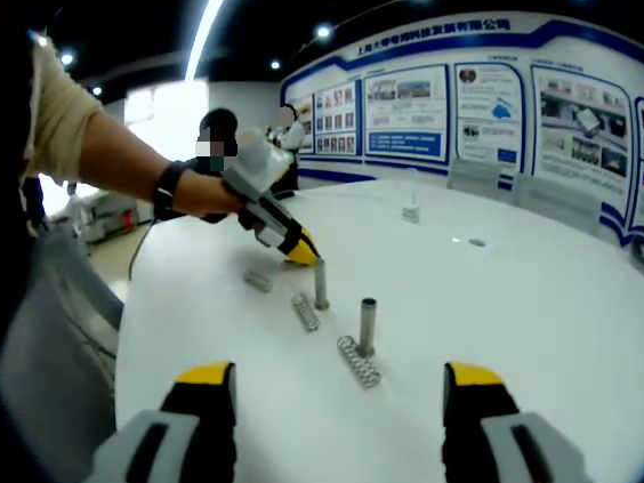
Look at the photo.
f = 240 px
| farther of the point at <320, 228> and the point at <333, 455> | the point at <320, 228> |
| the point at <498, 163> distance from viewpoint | 156 cm |
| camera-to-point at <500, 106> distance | 135 cm |
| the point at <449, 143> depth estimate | 192 cm |
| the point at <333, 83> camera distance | 301 cm |
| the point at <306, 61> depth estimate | 341 cm |
